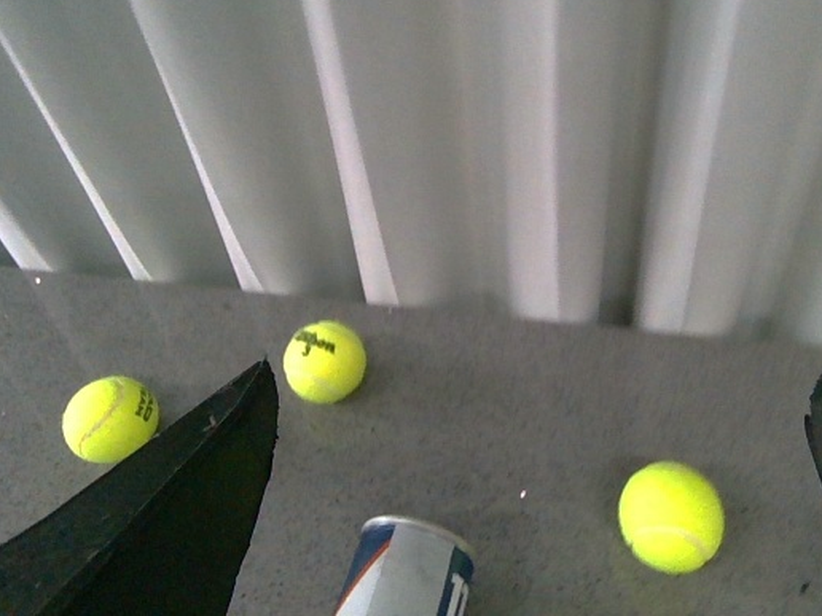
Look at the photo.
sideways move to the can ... Left: 4.9 centimeters
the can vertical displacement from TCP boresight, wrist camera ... Down: 27.7 centimeters
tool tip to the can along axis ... 14.5 centimeters
